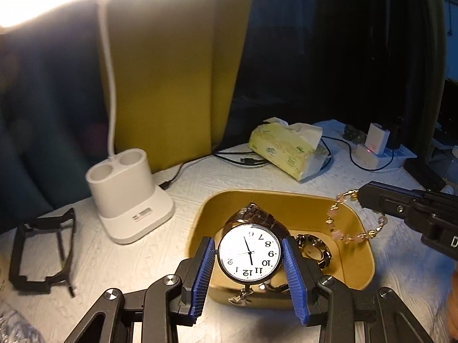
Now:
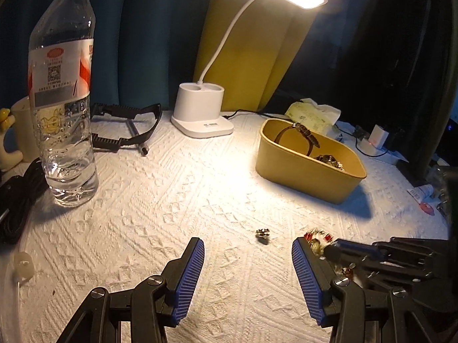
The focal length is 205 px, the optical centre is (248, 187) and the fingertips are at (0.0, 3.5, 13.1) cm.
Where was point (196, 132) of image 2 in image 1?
[122, 238]
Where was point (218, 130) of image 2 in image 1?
[151, 223]
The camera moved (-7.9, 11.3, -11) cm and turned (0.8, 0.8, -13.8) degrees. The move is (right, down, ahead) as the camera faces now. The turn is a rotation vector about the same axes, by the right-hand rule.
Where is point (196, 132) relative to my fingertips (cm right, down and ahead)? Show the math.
In image 1: (122, 238)
Lens distortion: too large to triangulate
Estimated depth ≈ 31.1 cm
Right of the camera ≈ -8.3 cm
Down from the camera ≈ -8.9 cm
Offset = (right, down, depth) − fingertips = (-8.3, -8.9, 31.1) − (0.0, 3.5, 13.1) = (-8.3, -12.4, 18.0) cm
Between the fingers? no
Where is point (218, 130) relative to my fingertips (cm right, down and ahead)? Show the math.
In image 1: (151, 223)
Lens distortion: too large to triangulate
Estimated depth ≈ 33.3 cm
Right of the camera ≈ -5.0 cm
Down from the camera ≈ -9.6 cm
Offset = (right, down, depth) − fingertips = (-5.0, -9.6, 33.3) − (0.0, 3.5, 13.1) = (-5.0, -13.1, 20.2) cm
Between the fingers? no
